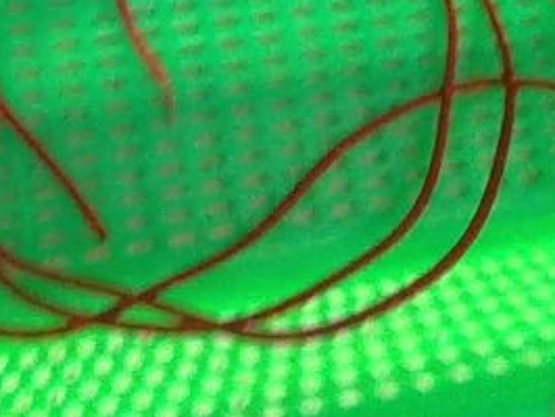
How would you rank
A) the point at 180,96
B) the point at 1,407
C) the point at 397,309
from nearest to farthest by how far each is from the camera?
the point at 1,407 < the point at 397,309 < the point at 180,96

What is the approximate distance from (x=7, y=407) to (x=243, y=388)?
0.050 metres

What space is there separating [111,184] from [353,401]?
99mm

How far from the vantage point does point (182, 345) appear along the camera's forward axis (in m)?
0.195

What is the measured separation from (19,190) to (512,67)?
5.79 inches

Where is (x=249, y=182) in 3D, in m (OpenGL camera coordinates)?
(-0.008, 0.008, -0.231)

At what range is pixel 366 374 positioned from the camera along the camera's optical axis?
0.547ft

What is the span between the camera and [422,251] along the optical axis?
0.239m

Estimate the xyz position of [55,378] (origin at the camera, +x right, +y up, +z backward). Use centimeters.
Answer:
(-5.0, -3.8, -18.3)

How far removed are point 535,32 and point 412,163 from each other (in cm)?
5.8

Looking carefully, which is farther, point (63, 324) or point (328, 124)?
point (328, 124)

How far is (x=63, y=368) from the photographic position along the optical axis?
19.0 centimetres

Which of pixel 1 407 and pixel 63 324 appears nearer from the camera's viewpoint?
pixel 1 407

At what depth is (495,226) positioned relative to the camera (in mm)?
245

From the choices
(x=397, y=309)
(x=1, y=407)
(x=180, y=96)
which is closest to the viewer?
(x=1, y=407)

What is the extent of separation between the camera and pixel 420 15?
0.805 ft

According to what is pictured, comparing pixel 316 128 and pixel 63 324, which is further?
pixel 316 128

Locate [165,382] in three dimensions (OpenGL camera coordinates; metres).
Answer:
(-0.024, -0.036, -0.174)

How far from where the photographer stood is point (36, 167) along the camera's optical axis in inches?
8.60

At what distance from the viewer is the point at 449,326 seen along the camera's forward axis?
0.187m

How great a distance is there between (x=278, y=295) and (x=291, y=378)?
2.45 inches

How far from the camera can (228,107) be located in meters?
0.231

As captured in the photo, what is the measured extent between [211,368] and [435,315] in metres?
0.052
